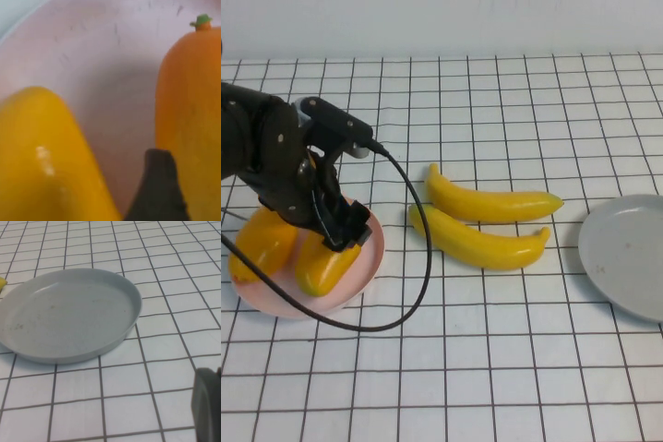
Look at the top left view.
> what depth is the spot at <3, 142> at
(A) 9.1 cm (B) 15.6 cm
(B)
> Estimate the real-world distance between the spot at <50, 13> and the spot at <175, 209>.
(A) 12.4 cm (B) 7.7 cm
(A)
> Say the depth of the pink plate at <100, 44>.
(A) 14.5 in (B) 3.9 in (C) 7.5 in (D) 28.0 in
(C)
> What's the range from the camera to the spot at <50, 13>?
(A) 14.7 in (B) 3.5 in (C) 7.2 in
(C)
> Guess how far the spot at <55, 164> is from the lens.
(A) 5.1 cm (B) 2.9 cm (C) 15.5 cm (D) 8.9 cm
(C)
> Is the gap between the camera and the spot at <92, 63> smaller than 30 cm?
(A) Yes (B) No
(A)
